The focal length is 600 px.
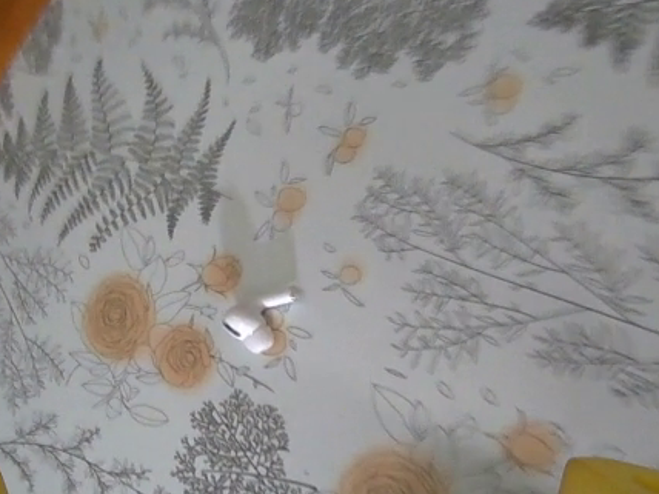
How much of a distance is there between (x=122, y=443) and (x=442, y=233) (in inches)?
6.53

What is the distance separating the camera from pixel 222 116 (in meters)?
0.281

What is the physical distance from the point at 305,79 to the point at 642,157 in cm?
13.8

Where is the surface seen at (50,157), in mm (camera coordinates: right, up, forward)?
(-150, 48, 310)

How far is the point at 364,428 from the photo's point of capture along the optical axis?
8.99 inches

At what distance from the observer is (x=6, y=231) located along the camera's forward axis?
309 mm

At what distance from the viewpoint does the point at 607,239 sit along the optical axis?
0.715 ft

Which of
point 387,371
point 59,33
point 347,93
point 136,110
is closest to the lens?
point 387,371

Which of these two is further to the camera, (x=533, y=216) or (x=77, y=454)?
(x=77, y=454)

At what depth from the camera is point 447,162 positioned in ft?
0.794

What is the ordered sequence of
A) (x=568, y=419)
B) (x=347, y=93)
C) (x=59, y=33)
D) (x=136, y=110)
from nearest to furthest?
(x=568, y=419) < (x=347, y=93) < (x=136, y=110) < (x=59, y=33)

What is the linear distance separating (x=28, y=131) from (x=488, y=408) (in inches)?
10.80

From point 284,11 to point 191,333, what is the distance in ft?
0.509

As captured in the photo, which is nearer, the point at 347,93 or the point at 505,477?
the point at 505,477

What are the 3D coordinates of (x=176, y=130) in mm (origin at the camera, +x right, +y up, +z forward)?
(-74, 57, 288)

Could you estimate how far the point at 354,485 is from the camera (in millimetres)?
224

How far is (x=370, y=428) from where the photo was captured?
0.228 metres

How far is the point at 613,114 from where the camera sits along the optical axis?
22.7 cm

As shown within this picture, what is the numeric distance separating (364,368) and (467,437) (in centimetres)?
4.5

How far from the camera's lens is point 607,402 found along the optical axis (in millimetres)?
206

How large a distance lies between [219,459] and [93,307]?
97 millimetres

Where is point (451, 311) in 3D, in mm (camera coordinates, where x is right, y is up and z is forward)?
(45, -24, 228)

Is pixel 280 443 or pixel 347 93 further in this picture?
pixel 347 93
